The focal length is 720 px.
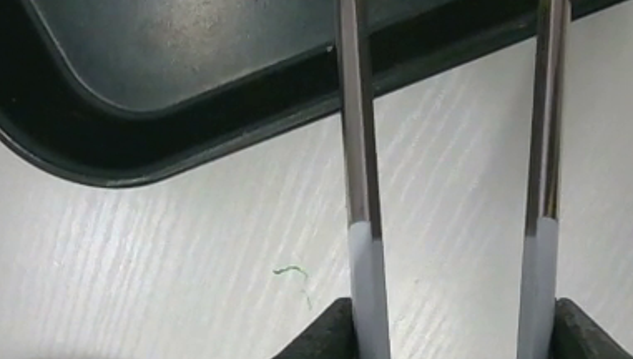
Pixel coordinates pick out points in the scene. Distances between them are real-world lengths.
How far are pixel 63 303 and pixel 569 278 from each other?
0.168 meters

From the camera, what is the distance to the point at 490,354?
0.236 meters

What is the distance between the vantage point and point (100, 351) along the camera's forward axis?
0.260 m

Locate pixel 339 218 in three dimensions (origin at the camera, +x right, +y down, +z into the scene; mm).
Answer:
(8, 13, 232)

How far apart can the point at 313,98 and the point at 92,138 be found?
0.224 ft

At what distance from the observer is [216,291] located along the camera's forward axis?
0.809 feet

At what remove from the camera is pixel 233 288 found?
0.803 feet

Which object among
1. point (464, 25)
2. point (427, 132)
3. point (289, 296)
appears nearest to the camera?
point (464, 25)

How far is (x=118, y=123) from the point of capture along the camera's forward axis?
0.757 ft

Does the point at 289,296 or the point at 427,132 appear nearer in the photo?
the point at 427,132

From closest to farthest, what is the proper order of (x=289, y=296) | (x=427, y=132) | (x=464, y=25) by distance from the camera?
(x=464, y=25), (x=427, y=132), (x=289, y=296)

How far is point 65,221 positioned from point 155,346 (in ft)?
0.165

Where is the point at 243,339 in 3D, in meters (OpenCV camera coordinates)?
(-0.024, 0.055, 0.250)

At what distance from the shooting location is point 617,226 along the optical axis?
216mm

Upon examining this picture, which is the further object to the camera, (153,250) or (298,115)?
(153,250)

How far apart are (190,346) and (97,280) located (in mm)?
37

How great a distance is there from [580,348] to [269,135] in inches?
4.66

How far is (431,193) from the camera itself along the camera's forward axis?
224 millimetres

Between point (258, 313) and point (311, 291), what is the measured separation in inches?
0.78

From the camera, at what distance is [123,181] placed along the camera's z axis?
214mm

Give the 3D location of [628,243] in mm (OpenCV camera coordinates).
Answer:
(100, 20, 217)

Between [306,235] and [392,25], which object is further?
[306,235]

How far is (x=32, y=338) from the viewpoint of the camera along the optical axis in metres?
0.263
